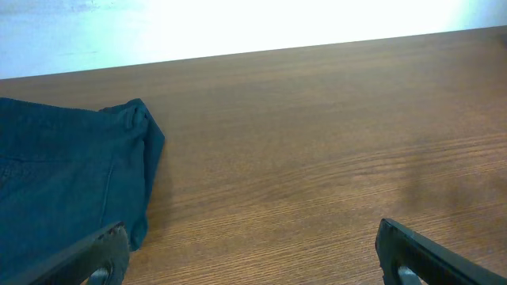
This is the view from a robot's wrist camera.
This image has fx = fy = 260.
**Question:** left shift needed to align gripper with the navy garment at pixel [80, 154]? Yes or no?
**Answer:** Yes.

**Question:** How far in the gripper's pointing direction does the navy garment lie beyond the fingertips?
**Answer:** About 18.4 cm.

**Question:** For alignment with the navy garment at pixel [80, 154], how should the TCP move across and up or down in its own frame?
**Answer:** Left: 19.8 cm, then down: 6.8 cm.

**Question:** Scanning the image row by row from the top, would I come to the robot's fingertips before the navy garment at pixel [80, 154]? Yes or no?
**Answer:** No.

